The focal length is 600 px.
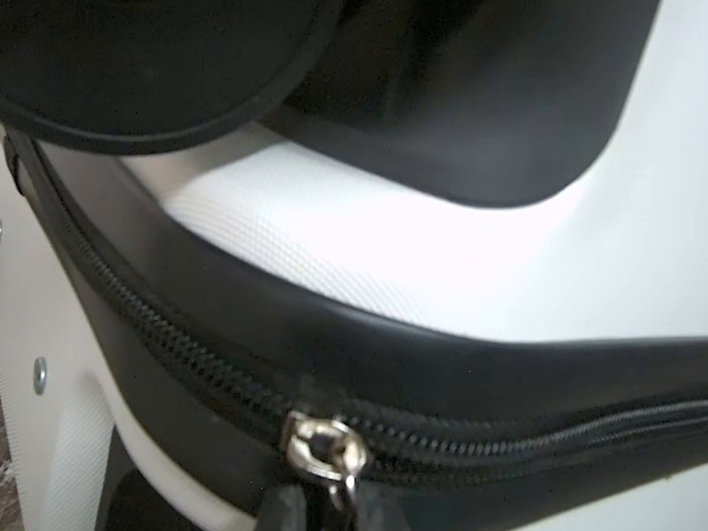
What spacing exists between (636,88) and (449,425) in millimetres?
68

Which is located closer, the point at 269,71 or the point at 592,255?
the point at 269,71

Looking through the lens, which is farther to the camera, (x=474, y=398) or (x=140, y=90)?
(x=474, y=398)

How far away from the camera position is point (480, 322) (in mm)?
104

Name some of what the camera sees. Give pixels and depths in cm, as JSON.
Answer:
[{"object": "silvery slider", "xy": [325, 448], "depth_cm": 10.0}]

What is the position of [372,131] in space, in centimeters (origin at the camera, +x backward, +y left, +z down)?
(-9.8, -0.3, -2.1)

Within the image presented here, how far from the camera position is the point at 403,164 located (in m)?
0.099

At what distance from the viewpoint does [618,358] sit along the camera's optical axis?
12.6cm

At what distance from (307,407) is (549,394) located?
47 millimetres

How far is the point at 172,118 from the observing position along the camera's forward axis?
8.1cm

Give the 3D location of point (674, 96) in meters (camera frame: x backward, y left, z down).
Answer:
(-0.121, -0.064, -0.033)

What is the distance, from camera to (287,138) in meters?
0.101

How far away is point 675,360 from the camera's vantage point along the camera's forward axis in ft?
0.454

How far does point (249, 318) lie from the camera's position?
9.9 cm

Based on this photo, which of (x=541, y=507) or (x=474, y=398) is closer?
(x=474, y=398)

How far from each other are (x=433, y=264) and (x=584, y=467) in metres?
0.061

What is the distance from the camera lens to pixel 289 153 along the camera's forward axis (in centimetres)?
10.0

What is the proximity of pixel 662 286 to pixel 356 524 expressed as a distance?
0.270 feet
